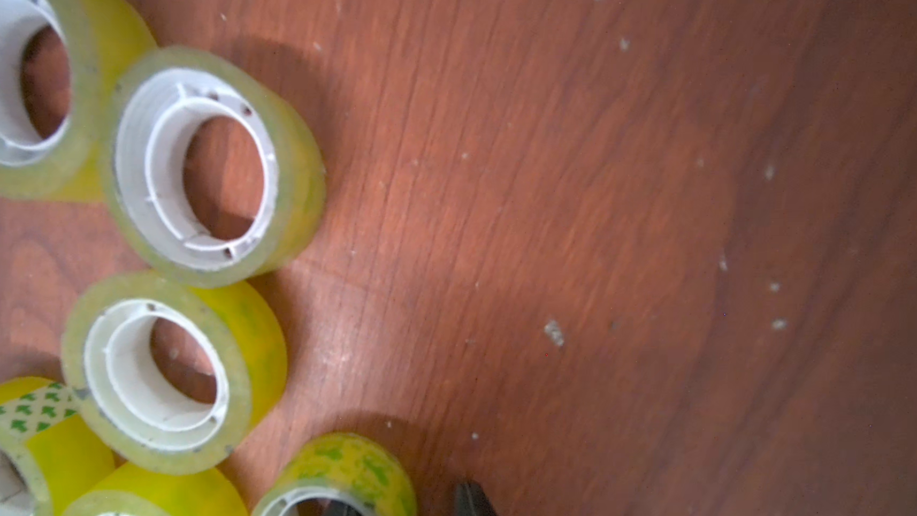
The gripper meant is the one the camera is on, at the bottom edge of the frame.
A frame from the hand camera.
### Give me the fingertip distance to the roll at 23,449.
About 10.1 cm from the roll at 23,449.

